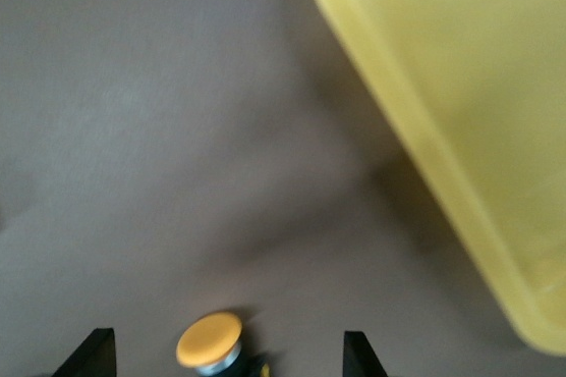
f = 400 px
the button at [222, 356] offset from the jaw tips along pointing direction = 5.0 centimeters
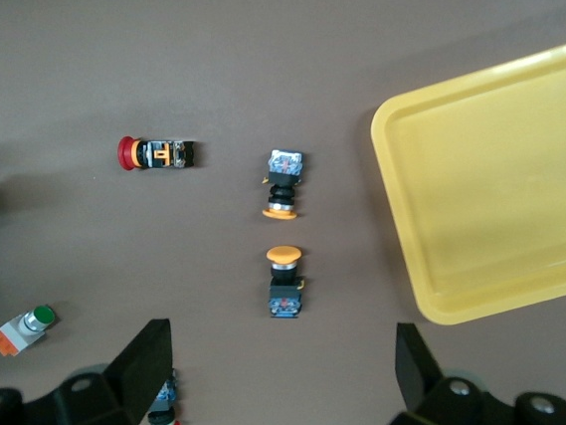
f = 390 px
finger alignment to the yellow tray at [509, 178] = 23.9 centimeters right, 4.1 centimeters up
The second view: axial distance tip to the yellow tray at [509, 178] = 28.0 centimeters
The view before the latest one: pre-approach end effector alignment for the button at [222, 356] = 1.0 centimeters left, 3.3 centimeters down
